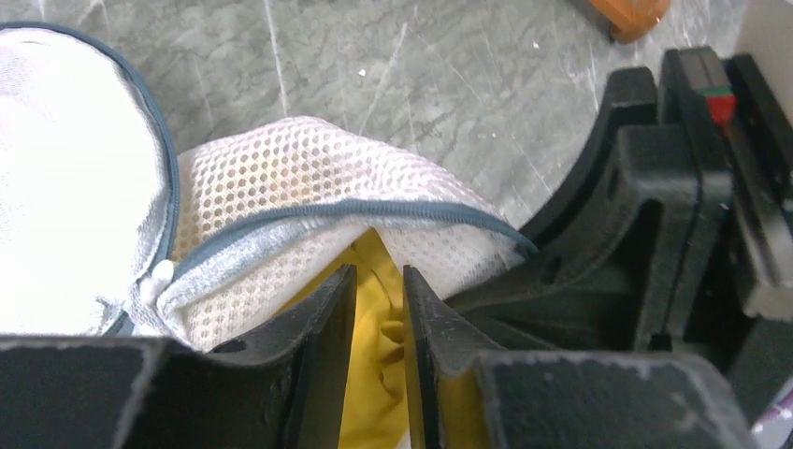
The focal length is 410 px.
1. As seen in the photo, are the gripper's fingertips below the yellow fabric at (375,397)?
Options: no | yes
no
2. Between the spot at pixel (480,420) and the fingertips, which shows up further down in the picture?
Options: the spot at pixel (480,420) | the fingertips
the spot at pixel (480,420)
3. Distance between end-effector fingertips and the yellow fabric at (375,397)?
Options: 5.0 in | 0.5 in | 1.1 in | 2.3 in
2.3 in
